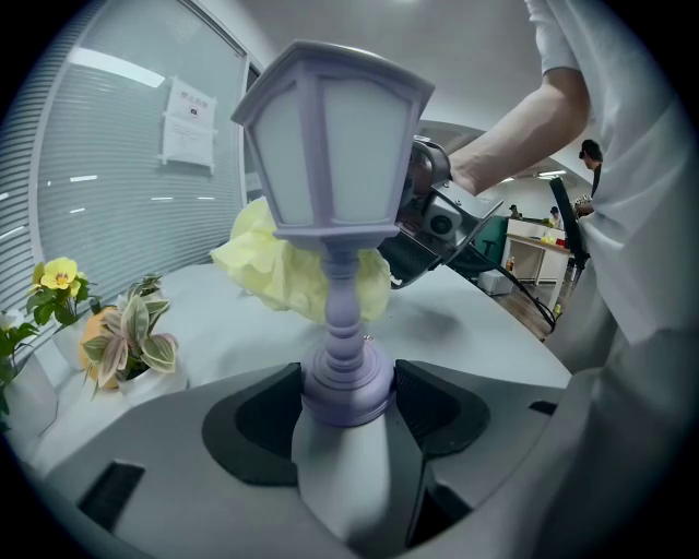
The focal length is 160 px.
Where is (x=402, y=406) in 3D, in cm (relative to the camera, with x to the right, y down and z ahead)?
(3.1, 7.3, 7.8)

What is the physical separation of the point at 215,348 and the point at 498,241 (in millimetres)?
3139

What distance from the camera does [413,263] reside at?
0.151 m

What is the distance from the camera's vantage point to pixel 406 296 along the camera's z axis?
0.255 metres

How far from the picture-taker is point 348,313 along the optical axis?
0.065 meters

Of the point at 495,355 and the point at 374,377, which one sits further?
the point at 495,355

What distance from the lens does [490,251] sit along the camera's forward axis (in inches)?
78.45

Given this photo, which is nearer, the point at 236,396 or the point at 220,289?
the point at 236,396

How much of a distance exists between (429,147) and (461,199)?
51 millimetres

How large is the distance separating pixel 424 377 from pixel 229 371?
0.160 meters

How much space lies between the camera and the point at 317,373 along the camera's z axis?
0.081m

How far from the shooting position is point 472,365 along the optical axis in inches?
4.87

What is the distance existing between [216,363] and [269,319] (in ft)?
0.282

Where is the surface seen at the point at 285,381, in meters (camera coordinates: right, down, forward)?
(-0.030, 0.049, 0.069)

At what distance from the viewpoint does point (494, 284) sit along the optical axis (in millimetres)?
2052

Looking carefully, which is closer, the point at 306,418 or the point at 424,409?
the point at 424,409

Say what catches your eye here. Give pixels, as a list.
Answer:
- yellow cloth (273, 269)

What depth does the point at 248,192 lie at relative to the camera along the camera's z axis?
164.4 centimetres
